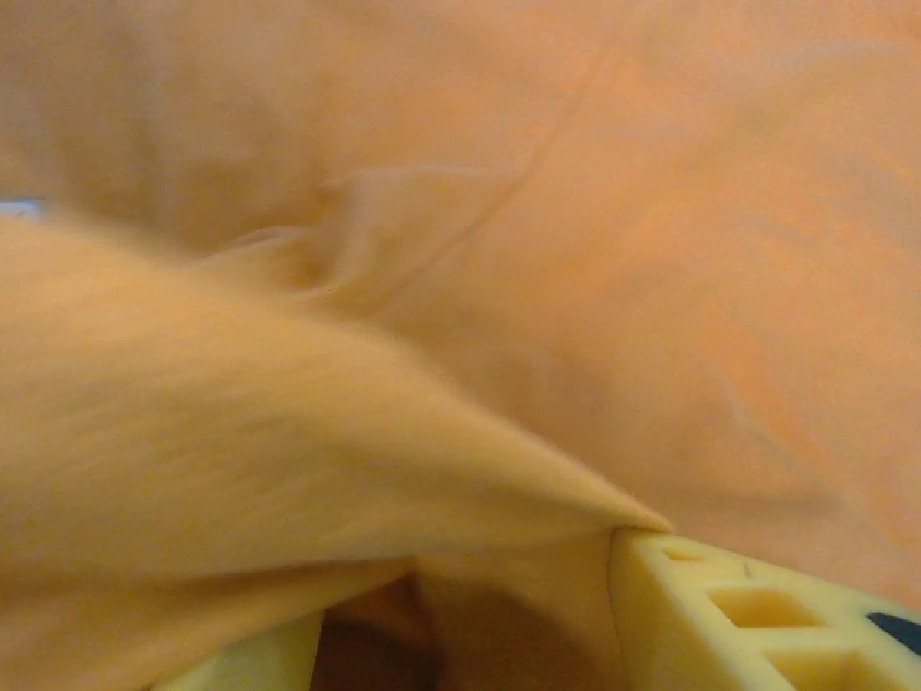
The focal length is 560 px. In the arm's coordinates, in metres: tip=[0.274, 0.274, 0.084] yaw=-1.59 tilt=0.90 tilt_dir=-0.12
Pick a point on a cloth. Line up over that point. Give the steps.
Cloth: pixel (449, 291)
Where the gripper would land: (438, 582)
Gap right in the picture: about 0.003 m
Gap up in the picture: about 0.087 m
Picture right, in the arm's axes = (cos(yaw), sin(yaw)) = (cos(-1.59), sin(-1.59)) = (-0.019, -1.000)
Picture up, in the arm's axes = (-sin(yaw), cos(yaw)) = (1.000, -0.019)
Move = gap right * picture right + gap up * picture up = 0.003 * (-0.019, -1.000) + 0.087 * (1.000, -0.019) = (0.087, -0.005) m
Target = tip + move = (0.274, 0.274) + (0.087, -0.005) = (0.361, 0.269) m
Length of the move = sqrt(0.087^2 + (-0.005)^2) = 0.087 m
Lined up before the move (within 0.02 m)? 0.087 >= 0.02, so no
